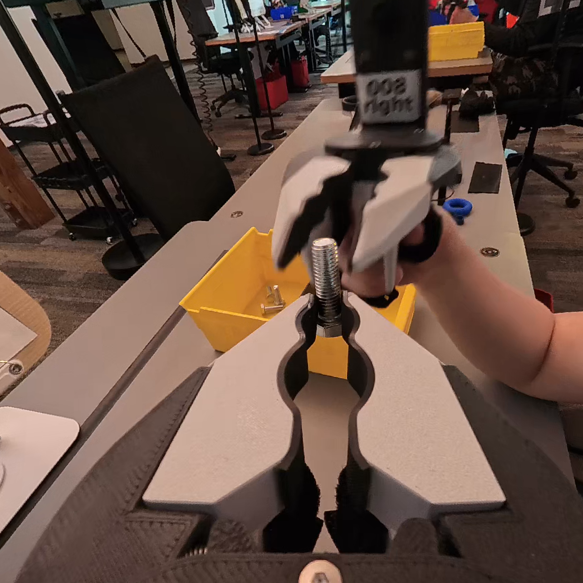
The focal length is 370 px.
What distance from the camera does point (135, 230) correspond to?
8.856 feet

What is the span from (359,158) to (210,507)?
206mm

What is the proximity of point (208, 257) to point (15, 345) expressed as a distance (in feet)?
1.40

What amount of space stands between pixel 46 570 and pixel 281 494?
3.8 centimetres

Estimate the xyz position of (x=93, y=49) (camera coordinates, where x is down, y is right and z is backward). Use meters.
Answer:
(-1.585, -1.280, -2.799)

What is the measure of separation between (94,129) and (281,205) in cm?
94.4

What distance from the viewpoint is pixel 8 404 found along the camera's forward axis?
0.57 metres

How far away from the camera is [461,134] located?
125.0 centimetres

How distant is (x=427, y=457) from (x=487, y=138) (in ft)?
4.57

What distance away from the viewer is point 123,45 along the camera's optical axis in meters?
5.30

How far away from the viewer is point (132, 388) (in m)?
0.55

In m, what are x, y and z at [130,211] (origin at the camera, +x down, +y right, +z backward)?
(-0.521, -1.065, -2.714)

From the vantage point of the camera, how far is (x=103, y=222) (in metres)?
2.62

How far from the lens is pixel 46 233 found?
282.5cm

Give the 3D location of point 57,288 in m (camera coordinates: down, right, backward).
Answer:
(0.004, -1.280, -2.222)

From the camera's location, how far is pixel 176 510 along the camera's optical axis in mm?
63

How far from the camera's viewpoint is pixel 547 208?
2032 millimetres
